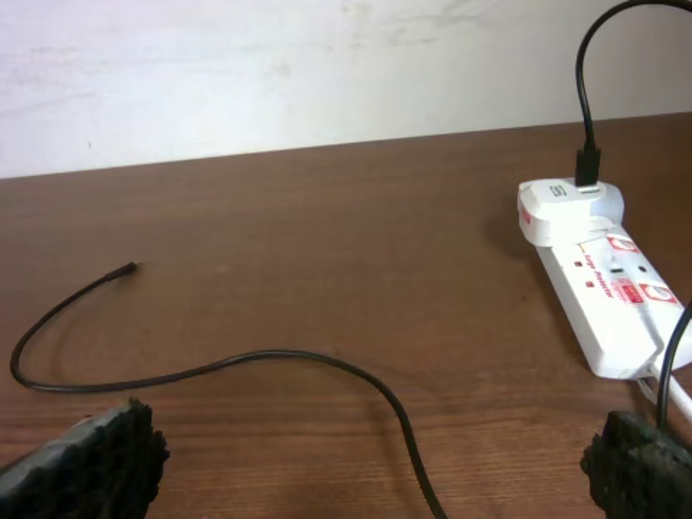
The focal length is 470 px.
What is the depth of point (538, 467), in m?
0.24
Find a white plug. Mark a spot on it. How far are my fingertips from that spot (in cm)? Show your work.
Where the fingertips would meet: at (378, 429), depth ~ 9.5 cm
White plug: at (622, 304), depth ~ 29.2 cm
Forward = object depth - fingertip depth = 29.2 - 9.5 = 19.7 cm
Right of the fingertips ~ 15.2 cm
Down from the fingertips ~ -0.5 cm
Straight-line distance = sqrt(forward**2 + right**2 + down**2) = sqrt(19.7**2 + 15.2**2 + (-0.5)**2) = 24.9 cm
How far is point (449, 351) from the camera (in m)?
0.31
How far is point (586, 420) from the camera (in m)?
0.26
